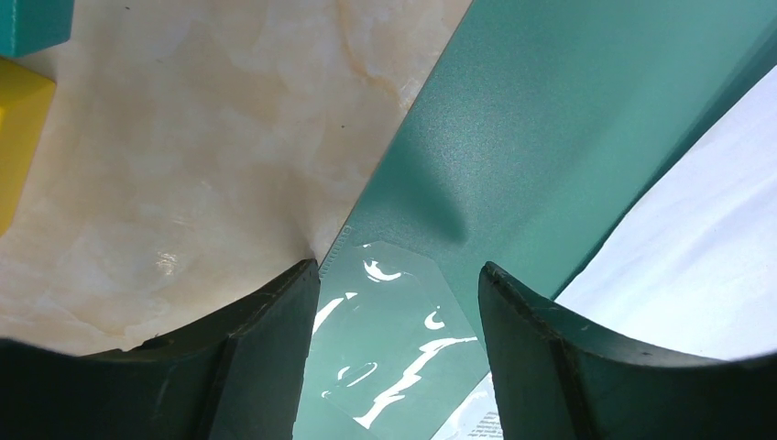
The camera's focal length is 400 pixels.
How far across, left or right, is the teal block at x=36, y=20 from the jaws? Round it.
Answer: Left by 7 centimeters
Is the yellow block at x=25, y=87 located at the right of the gripper, in this picture? (yes/no)
Answer: No
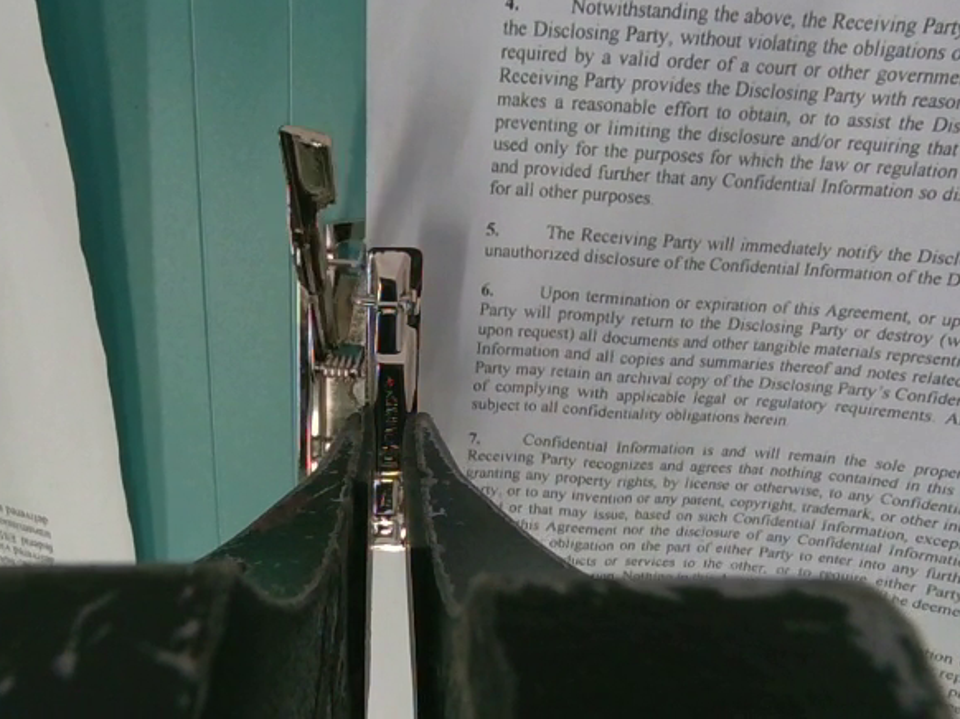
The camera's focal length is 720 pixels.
How far across, left or right, is the thin teal-green folder at x=203, y=22 from the jaws? Round it.
Answer: Left by 4 centimeters
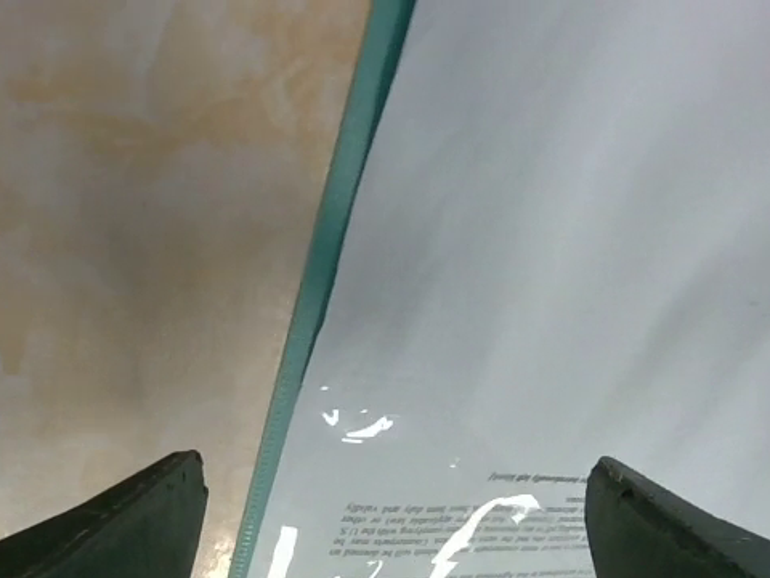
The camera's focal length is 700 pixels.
How far across, left or right, is the sheet at x=700, y=272 from the jaws? Round it.
Answer: Right by 10 centimeters
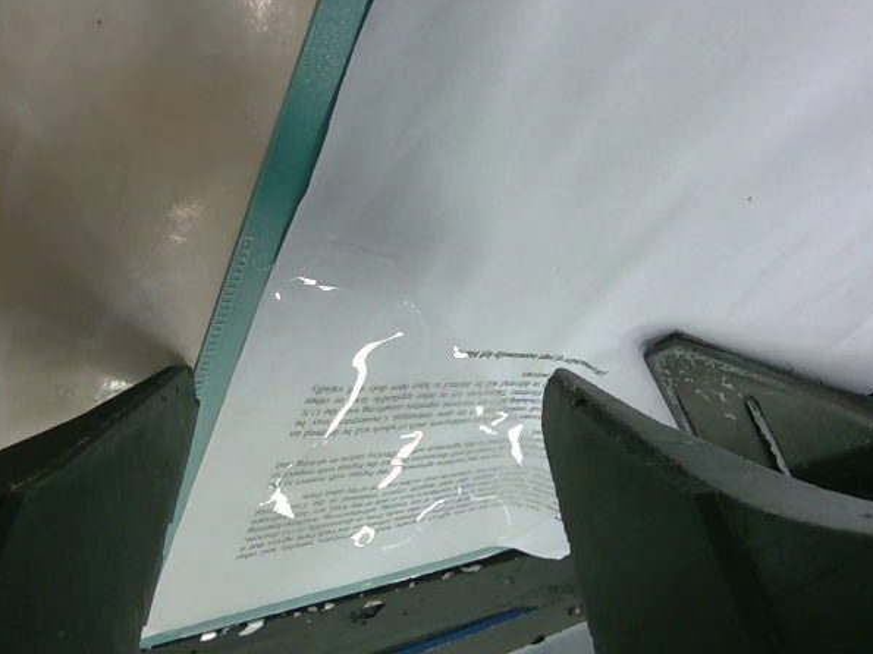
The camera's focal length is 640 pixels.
How far across, left or right, is the sheet at x=646, y=151 from the jaws? Round it.
Answer: Right by 8 centimeters
